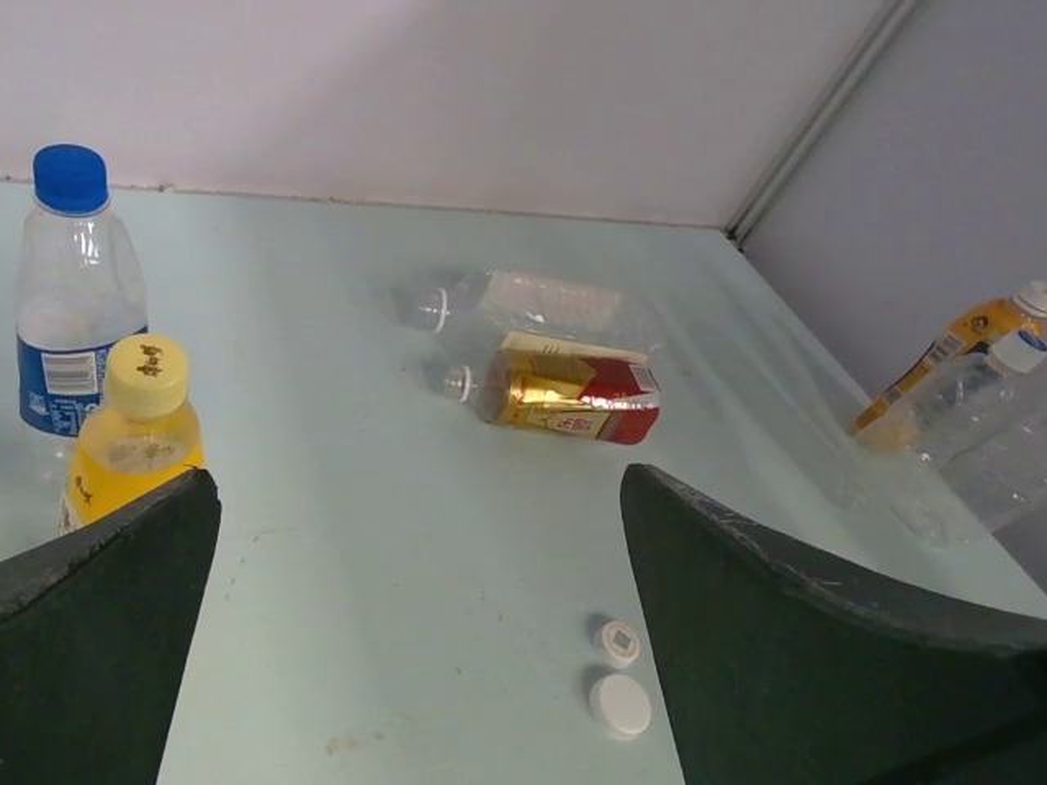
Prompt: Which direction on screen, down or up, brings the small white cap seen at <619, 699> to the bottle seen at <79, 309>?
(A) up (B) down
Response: (A) up

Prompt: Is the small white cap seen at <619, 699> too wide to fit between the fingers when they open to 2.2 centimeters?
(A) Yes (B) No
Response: (A) Yes

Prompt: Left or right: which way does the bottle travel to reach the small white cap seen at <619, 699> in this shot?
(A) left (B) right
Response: (B) right

